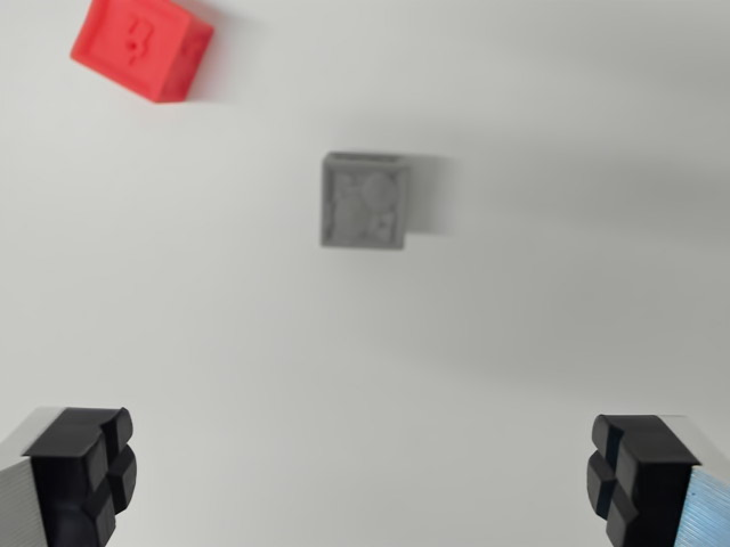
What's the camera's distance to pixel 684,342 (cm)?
Along the camera's viewing axis, pixel 684,342 is 43.6 centimeters out.

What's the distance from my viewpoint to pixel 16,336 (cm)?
Pixel 16,336 has a depth from the camera of 43.3 centimeters.

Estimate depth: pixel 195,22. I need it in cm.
The photo places pixel 195,22 at a depth of 33.9 centimeters.

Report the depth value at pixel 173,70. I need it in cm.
Pixel 173,70 sits 34.3 centimeters from the camera.

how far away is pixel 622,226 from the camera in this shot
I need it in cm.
Seen from the camera, pixel 622,226 lies at a depth of 41.3 centimeters.

